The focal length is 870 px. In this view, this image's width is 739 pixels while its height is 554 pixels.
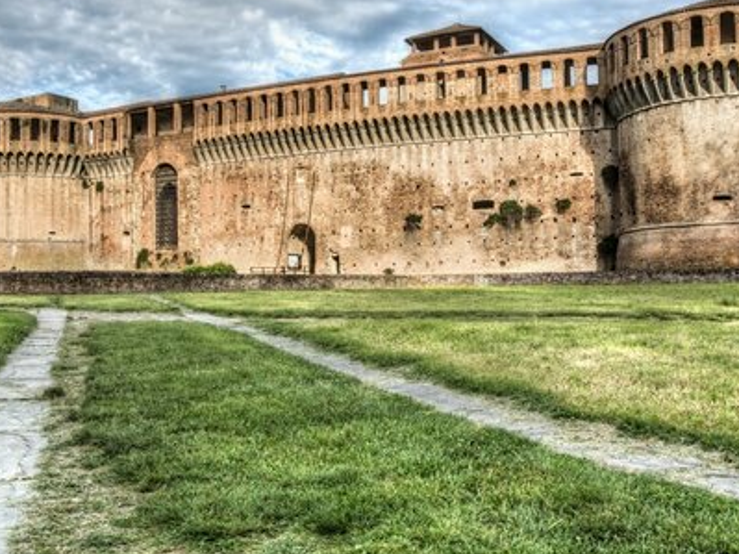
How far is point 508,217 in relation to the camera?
37307 mm

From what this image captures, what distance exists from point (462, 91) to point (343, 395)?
32.6 meters

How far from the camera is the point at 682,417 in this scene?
567 centimetres

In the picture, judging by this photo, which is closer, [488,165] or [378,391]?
[378,391]

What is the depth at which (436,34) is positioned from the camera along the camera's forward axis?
146 ft

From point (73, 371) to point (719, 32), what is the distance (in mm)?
27701

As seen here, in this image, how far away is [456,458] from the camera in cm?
463

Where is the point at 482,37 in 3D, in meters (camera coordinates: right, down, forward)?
(5.81, -12.29, 44.22)

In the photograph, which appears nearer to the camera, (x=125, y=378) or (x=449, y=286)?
(x=125, y=378)

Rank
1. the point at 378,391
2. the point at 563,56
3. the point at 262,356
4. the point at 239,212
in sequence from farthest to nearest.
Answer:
the point at 239,212 > the point at 563,56 > the point at 262,356 > the point at 378,391

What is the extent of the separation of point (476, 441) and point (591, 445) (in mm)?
712

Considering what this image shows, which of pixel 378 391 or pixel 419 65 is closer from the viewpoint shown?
pixel 378 391

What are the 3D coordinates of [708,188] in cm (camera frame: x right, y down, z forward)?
(1212, -318, 3075)

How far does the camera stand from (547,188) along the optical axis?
36.7 meters

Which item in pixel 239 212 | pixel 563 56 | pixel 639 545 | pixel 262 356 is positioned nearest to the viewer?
pixel 639 545

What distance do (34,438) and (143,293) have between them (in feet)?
78.5

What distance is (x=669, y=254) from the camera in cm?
3113

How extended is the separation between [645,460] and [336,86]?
37830 millimetres

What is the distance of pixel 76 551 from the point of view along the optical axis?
3.29 metres

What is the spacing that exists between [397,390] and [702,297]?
45.1ft

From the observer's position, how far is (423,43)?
1780 inches

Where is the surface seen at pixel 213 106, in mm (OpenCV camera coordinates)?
(-8219, -9015, 45822)

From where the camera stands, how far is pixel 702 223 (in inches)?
1206
